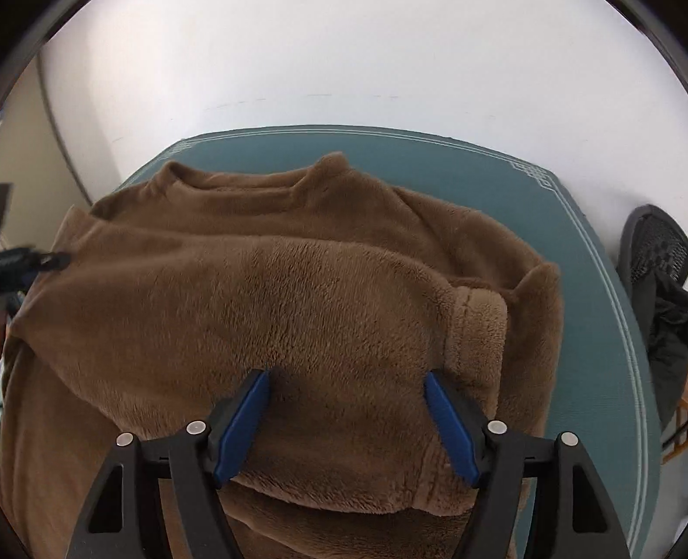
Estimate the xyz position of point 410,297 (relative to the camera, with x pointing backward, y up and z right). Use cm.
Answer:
(-11.3, -0.8, 2.9)

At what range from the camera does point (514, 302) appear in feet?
0.380

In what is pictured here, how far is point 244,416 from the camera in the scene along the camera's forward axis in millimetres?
76

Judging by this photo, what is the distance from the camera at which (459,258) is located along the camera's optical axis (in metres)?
0.145

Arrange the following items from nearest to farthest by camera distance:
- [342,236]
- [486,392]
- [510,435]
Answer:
[510,435], [486,392], [342,236]

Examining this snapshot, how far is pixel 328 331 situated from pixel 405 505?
78mm

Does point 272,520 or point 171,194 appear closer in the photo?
point 272,520

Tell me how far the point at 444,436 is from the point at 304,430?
2.12 inches

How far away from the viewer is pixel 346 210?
0.161m

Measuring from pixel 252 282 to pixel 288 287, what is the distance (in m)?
0.018

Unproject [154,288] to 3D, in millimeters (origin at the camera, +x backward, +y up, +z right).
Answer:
(-126, -4, -108)

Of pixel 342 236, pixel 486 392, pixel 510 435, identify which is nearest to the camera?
pixel 510 435

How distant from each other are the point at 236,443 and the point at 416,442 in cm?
6.5

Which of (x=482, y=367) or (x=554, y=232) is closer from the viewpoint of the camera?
(x=482, y=367)

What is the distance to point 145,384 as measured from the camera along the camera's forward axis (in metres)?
0.101

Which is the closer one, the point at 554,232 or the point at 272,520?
the point at 272,520

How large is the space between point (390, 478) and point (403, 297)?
75mm

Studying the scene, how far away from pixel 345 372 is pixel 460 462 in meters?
0.056

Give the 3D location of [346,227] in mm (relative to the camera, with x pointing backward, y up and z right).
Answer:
(-157, 31, 2)

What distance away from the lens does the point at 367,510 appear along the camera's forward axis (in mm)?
72

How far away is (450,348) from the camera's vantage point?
0.100 meters

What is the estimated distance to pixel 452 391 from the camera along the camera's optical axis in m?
0.084

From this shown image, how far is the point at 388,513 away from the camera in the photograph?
0.245ft
